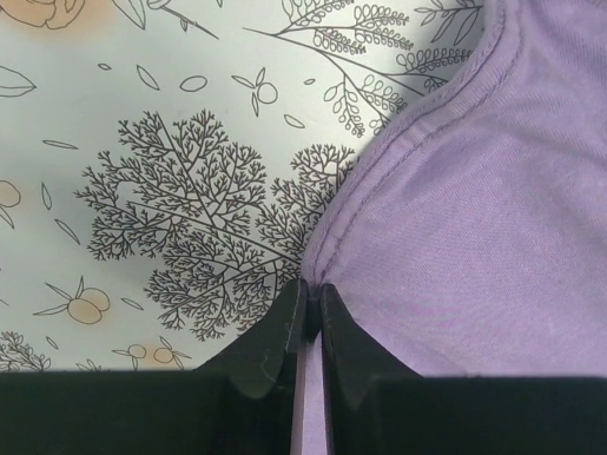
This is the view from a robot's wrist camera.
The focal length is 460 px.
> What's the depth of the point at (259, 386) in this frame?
About 2.7 inches.
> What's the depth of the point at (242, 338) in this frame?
About 3.8 inches.
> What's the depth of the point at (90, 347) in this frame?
About 6.2 inches.
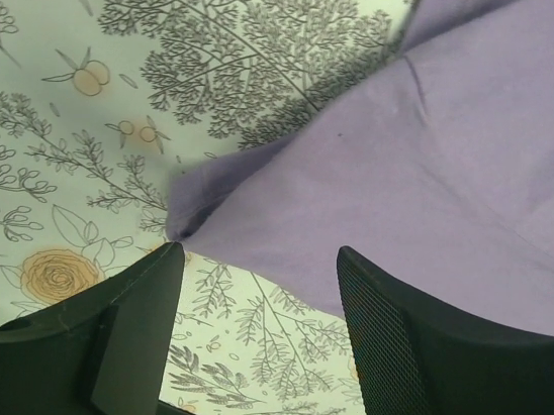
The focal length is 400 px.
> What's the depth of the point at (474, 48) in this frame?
About 6.7 inches.
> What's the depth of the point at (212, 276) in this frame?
About 8.4 inches.
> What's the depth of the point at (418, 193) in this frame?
About 8.1 inches.
